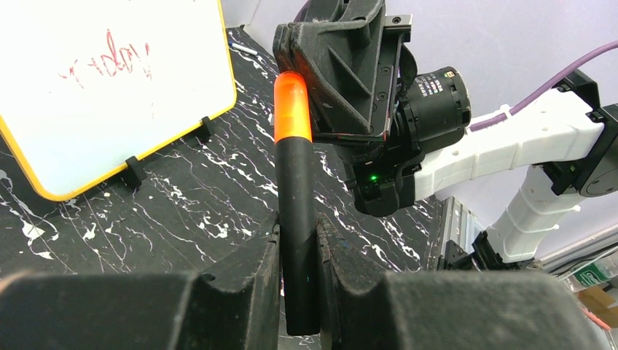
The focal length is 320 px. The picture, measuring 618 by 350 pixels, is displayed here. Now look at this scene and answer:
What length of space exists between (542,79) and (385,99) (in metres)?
0.663

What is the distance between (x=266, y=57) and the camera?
0.824m

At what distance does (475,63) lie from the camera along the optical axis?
0.695 metres

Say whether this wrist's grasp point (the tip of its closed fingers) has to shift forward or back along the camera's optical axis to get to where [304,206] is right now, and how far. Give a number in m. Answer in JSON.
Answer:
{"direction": "back", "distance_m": 0.026}

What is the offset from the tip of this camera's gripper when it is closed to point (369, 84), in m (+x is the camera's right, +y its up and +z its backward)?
(0.041, 0.073, -0.036)

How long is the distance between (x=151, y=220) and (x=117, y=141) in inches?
3.99

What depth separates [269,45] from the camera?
89.0cm

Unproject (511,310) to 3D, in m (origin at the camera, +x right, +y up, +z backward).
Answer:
(0.021, -0.013, -0.031)

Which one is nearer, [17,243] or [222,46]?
[17,243]

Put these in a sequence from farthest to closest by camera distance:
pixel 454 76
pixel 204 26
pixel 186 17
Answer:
pixel 204 26 → pixel 186 17 → pixel 454 76

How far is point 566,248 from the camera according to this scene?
0.787 m

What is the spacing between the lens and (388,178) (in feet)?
1.010

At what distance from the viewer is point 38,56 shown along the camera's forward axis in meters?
0.287

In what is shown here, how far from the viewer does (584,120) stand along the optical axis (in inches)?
11.79

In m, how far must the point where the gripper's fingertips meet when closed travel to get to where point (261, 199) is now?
0.359

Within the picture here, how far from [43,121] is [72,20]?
0.105 metres

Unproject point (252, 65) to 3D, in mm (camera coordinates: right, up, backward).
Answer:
(-123, 270, -759)

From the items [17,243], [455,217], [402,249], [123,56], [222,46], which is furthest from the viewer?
[455,217]

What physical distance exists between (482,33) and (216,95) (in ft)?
1.872

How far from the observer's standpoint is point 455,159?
0.317 metres

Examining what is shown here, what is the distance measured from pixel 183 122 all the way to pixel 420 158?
33.8cm

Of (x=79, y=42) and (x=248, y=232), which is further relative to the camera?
(x=248, y=232)

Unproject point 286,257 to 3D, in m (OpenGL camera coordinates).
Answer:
(-0.006, -0.030, -0.119)

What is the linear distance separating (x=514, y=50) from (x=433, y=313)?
31.79 inches

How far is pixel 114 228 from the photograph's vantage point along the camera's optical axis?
1.163 feet

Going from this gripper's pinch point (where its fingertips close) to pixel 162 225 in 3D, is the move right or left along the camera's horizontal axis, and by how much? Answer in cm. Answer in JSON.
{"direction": "left", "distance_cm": 17.2}

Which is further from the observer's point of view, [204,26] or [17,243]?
[204,26]
